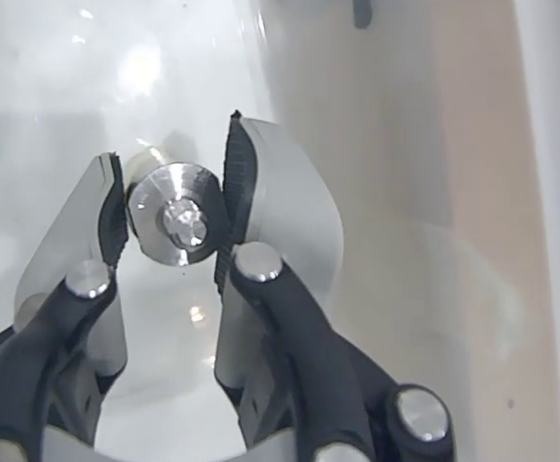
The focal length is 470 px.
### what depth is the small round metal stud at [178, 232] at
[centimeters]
Estimated at 11.1 cm.

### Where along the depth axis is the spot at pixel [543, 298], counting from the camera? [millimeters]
It's about 97 mm away.

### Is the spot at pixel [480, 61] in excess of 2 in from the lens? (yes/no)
Yes

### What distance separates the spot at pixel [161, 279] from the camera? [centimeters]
Close to 17.0 cm.

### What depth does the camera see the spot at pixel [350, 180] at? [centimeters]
I'd say 14.6 cm.

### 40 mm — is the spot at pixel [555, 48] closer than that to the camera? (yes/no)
No

